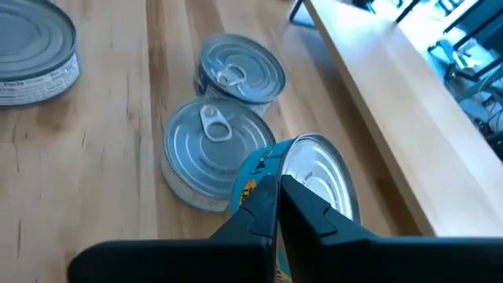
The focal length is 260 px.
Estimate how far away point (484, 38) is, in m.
3.003
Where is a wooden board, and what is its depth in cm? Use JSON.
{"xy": [446, 167], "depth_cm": 26.4}
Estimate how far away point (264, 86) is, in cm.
23.5
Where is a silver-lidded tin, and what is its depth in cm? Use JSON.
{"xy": [240, 73], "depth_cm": 23.2}
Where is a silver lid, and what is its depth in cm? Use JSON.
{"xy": [315, 165], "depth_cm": 13.2}
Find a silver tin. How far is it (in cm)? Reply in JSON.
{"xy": [215, 130], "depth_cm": 19.0}
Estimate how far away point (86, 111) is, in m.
0.189
